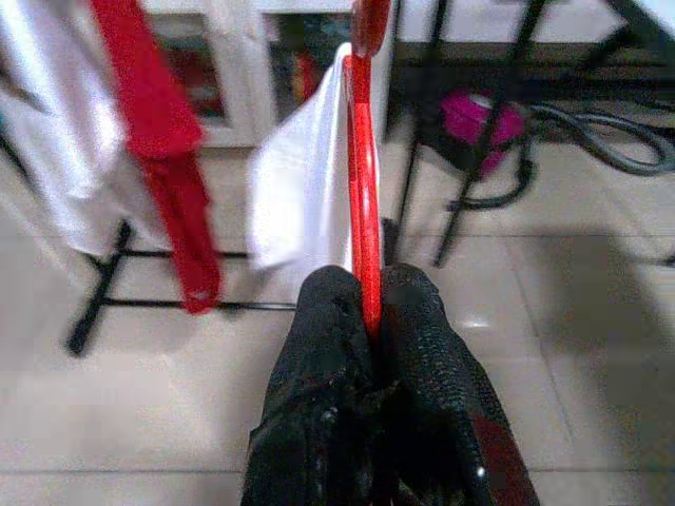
The spot at [357, 318] appears at a camera distance of 72 millimetres.
For the spot at [603, 154] versus the spot at [558, 331], the deeper object is the spot at [603, 154].
Given the spot at [203, 276] and the spot at [249, 320], the farther one from the lens is the spot at [249, 320].
The spot at [175, 208] is at a depth of 518 millimetres.
Measured from the camera, the spot at [521, 41] is 524 millimetres away.
